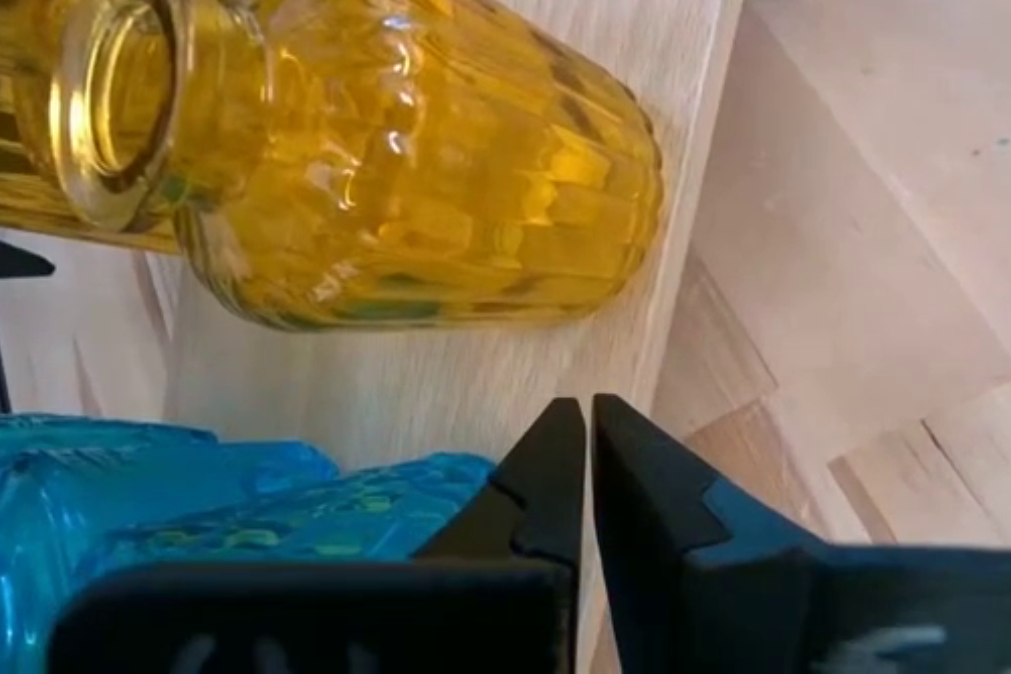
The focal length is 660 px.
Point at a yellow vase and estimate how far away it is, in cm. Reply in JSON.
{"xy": [398, 160], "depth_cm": 8.3}
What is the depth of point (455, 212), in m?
0.093
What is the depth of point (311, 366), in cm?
21.0
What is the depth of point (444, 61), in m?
0.086
